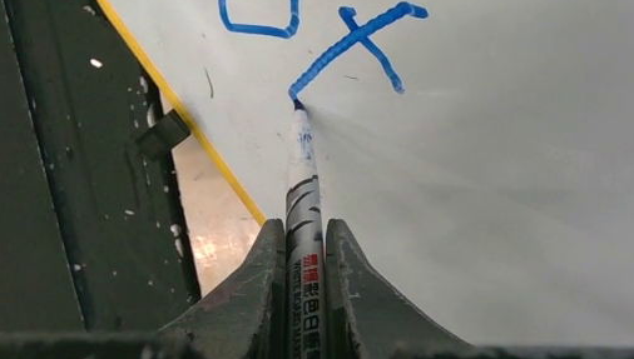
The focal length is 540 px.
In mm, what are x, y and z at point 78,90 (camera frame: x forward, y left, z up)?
(274, 121, 45)

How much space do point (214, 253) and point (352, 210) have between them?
0.359ft

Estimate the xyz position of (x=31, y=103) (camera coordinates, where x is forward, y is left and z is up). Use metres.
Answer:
(0.277, 0.146, 0.039)

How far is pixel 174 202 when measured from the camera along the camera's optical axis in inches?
11.13

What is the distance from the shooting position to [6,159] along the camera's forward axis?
0.925 ft

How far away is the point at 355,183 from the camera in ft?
0.637

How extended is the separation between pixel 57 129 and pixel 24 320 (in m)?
0.110

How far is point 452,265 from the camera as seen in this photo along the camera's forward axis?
18.5 centimetres

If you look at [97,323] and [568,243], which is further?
[97,323]

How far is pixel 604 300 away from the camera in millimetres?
153

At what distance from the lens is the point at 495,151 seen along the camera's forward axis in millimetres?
150

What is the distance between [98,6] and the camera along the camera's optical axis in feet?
0.865

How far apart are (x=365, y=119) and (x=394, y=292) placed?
89 mm

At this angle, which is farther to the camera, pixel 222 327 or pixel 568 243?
pixel 568 243

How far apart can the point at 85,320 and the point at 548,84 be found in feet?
0.881

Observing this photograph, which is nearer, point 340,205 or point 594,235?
point 594,235

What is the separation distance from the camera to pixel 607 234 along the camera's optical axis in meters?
0.142

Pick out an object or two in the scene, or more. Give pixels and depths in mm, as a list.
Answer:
- white marker (303,203): 147 mm
